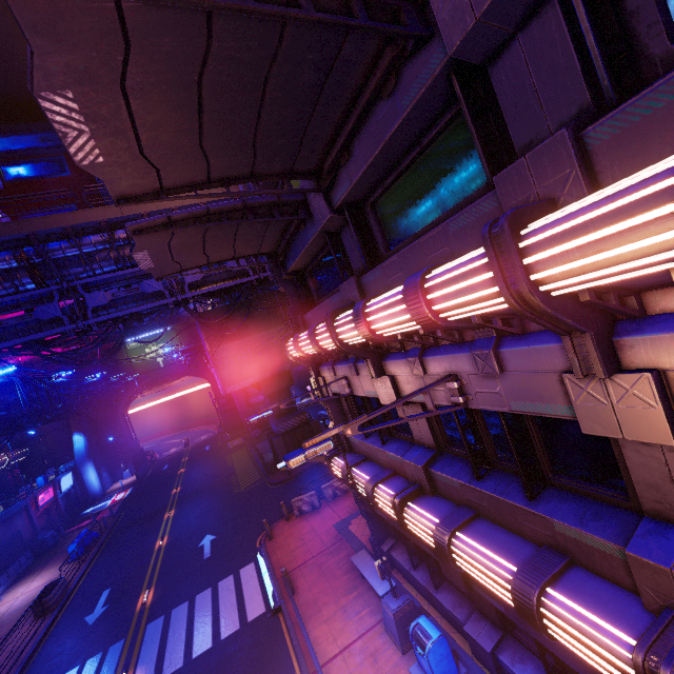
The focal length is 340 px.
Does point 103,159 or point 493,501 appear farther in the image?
point 493,501

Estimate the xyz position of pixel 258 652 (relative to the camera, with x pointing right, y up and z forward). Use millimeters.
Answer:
(-2654, -10668, 11398)

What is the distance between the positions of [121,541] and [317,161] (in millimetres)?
30710

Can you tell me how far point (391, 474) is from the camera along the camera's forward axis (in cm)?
953

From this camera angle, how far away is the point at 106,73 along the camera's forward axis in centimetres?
371

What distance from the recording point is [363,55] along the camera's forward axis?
15.2 feet

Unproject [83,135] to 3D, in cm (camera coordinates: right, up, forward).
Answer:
(-327, 261, 436)

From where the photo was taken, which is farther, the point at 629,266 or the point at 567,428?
the point at 567,428

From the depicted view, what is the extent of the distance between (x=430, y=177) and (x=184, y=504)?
31457mm

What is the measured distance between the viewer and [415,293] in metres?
4.62

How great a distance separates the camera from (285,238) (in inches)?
411

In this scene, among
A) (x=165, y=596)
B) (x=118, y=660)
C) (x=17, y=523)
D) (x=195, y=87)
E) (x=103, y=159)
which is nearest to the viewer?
(x=195, y=87)

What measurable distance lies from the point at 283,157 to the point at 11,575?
3585 centimetres

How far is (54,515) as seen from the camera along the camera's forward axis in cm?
3416

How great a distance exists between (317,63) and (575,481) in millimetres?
7179

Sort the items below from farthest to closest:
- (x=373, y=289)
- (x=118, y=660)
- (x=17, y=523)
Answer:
(x=17, y=523) → (x=118, y=660) → (x=373, y=289)

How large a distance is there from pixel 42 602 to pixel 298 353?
21509 millimetres

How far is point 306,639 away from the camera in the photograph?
9.43 m

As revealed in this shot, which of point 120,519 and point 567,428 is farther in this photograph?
point 120,519

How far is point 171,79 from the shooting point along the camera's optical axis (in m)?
4.09

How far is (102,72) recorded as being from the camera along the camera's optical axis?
3.68 metres

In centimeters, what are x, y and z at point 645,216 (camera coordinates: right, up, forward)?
(208, 81, 228)

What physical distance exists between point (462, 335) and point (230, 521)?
2228 cm
